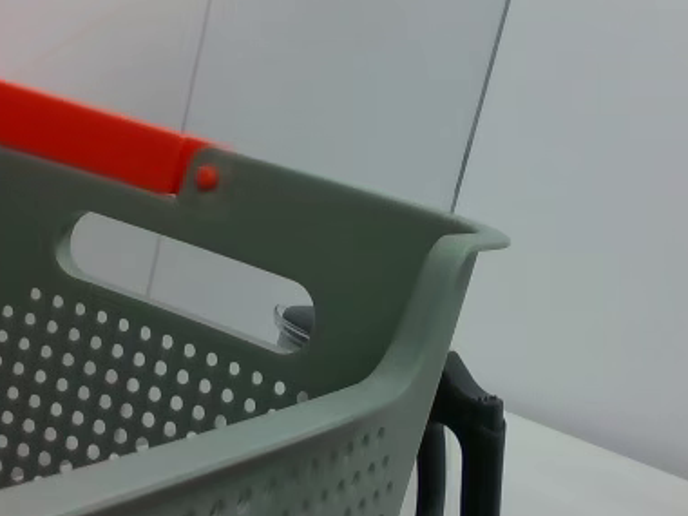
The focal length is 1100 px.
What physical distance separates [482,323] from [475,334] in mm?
12

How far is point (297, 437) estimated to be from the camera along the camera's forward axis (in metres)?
0.215

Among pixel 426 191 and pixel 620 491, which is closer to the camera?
pixel 620 491

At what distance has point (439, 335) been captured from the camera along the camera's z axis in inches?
11.48

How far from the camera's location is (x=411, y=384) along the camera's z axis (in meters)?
0.274

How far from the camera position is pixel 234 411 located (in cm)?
39.4

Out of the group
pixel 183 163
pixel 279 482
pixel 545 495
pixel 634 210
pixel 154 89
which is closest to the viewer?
pixel 279 482

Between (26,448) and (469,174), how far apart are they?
578 mm

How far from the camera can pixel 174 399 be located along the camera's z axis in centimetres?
40.5

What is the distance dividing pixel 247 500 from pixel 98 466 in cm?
5.6

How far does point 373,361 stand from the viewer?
14.46 inches

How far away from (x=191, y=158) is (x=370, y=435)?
0.164 metres

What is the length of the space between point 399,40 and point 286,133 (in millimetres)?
147

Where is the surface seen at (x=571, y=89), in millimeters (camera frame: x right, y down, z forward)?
(183, -136, 894)

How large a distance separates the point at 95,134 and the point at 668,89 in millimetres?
572

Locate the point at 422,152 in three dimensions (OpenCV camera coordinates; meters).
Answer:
(0.063, -0.084, 0.884)

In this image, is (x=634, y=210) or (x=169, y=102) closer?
(x=169, y=102)

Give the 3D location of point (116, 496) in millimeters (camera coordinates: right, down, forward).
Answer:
(-34, 36, 164)

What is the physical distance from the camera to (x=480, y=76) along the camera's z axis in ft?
3.050

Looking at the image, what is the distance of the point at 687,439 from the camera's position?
0.875 metres

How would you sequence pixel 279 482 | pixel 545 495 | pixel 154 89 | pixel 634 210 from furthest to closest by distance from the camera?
1. pixel 634 210
2. pixel 545 495
3. pixel 154 89
4. pixel 279 482

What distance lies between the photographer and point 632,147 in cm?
87.7

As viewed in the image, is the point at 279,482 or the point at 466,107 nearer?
the point at 279,482
